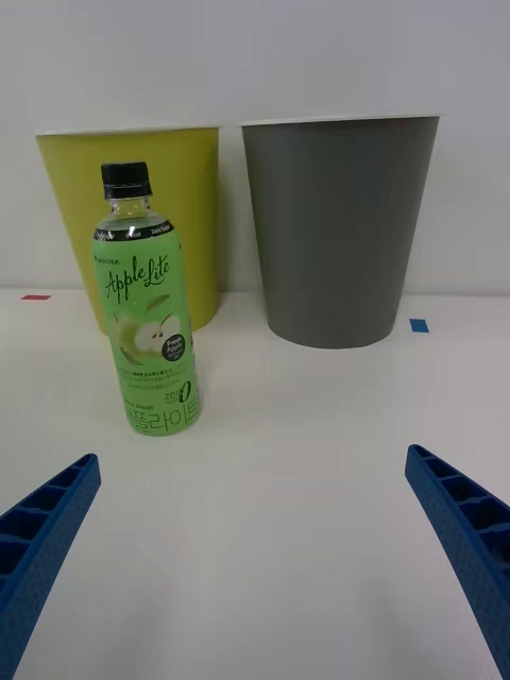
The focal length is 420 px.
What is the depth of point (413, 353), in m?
0.45
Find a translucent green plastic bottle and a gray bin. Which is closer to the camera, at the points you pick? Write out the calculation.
Translucent green plastic bottle: pixel (146, 310), depth ≈ 29.1 cm
Gray bin: pixel (338, 228), depth ≈ 40.1 cm
Compare the depths: 29.1 < 40.1
Closer: translucent green plastic bottle
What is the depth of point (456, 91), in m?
0.47
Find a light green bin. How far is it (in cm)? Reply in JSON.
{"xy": [200, 213], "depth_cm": 46.3}
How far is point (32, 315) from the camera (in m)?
0.59
